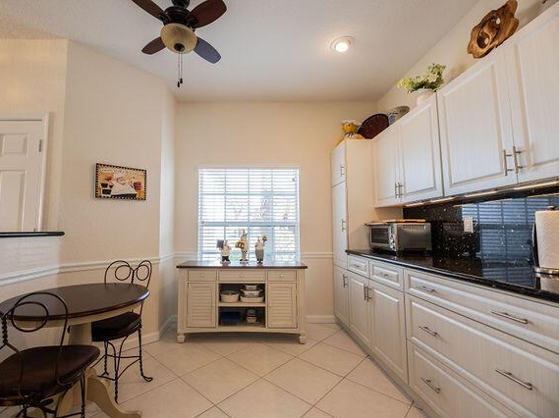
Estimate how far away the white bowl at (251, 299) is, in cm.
272.3
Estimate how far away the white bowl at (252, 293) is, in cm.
272.9
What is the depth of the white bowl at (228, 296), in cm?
274.2
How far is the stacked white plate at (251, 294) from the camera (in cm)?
272.9
